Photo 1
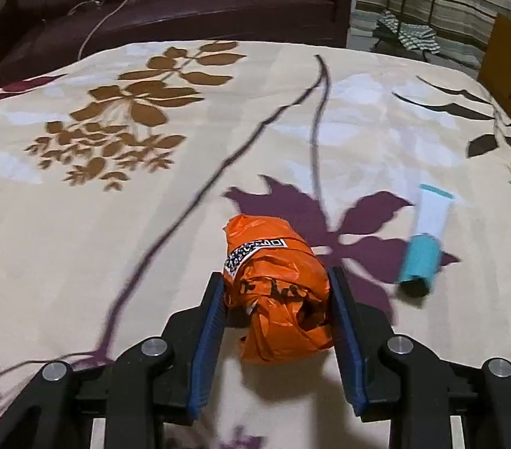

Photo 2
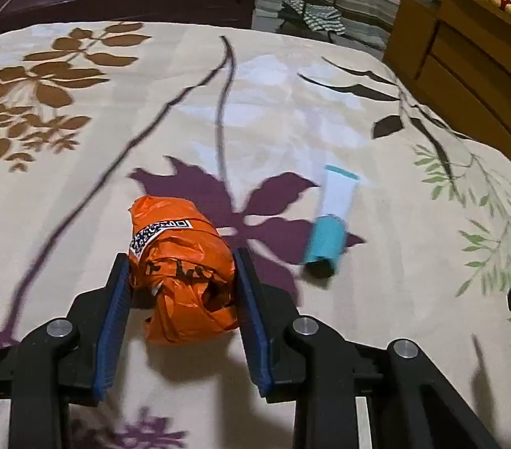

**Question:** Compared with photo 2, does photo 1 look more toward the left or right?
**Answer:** left

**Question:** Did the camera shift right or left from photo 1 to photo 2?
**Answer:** right

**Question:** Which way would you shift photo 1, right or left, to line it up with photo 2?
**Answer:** left

